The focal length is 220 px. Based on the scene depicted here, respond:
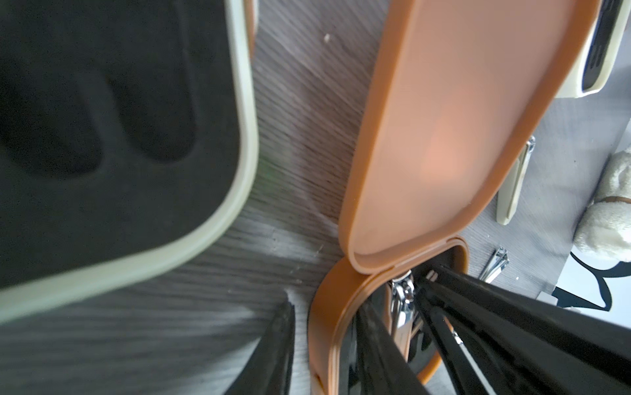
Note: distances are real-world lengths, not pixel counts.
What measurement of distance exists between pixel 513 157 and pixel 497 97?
4.1 cm

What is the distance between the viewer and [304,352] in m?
0.11

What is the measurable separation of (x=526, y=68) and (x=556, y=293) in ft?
2.53

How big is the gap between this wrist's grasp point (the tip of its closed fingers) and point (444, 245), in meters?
0.07

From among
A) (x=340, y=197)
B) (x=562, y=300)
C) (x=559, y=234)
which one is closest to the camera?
(x=340, y=197)

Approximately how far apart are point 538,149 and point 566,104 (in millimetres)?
66

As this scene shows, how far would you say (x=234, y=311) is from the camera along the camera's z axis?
8.1 cm

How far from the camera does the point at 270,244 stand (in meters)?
0.08

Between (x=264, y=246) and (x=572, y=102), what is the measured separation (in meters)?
0.36

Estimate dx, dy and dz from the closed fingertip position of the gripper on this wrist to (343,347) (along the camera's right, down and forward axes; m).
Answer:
(0.010, 0.010, -0.004)

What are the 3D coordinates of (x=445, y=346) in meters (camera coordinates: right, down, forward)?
(0.062, 0.071, 0.108)

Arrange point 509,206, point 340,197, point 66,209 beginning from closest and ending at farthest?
point 66,209 < point 340,197 < point 509,206

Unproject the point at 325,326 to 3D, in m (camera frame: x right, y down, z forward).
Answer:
(0.002, 0.050, 0.086)

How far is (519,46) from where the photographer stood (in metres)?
0.07

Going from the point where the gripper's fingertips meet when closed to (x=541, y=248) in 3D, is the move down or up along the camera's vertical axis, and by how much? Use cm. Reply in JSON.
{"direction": "down", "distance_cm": 3.4}

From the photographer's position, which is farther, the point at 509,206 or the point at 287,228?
the point at 509,206

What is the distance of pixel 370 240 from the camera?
0.287 feet

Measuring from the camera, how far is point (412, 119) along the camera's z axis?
0.217ft

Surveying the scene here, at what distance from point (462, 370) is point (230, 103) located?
13.9cm

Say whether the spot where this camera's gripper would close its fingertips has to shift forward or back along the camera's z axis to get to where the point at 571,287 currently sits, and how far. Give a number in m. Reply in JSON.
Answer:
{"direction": "forward", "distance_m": 0.453}

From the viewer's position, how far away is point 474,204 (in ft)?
0.38

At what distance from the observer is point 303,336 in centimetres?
10.5

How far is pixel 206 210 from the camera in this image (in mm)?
53

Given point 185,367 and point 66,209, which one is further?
point 185,367

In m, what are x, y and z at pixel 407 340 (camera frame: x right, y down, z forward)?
(0.047, 0.076, 0.119)
